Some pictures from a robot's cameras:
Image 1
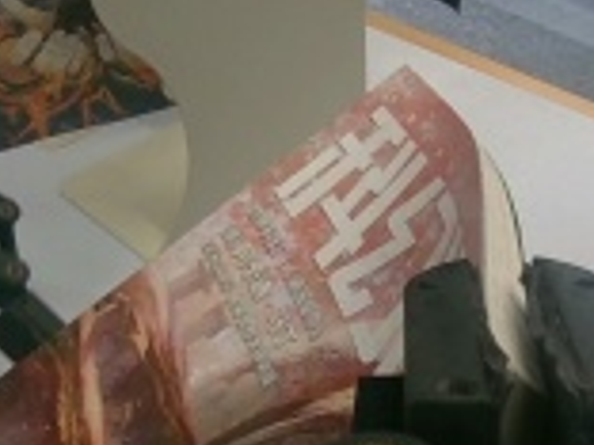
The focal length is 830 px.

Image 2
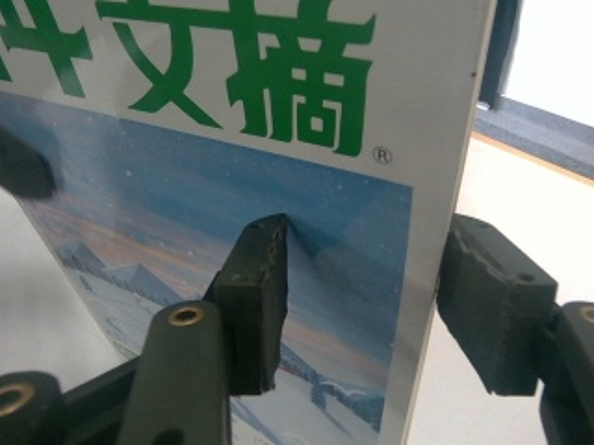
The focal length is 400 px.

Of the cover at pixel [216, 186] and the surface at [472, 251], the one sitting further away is the cover at pixel [216, 186].
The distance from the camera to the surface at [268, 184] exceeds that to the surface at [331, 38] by 2.6 cm.
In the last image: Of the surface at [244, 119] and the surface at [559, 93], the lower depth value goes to the surface at [244, 119].
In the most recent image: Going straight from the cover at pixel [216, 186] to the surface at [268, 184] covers 1.8 cm.
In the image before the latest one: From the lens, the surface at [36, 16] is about 45.1 cm away.
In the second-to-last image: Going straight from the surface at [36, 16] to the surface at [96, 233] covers 12.4 cm.
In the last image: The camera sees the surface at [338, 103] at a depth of 7.5 cm.
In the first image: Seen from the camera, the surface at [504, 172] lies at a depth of 42.1 cm.
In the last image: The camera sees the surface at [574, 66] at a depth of 143.5 cm.
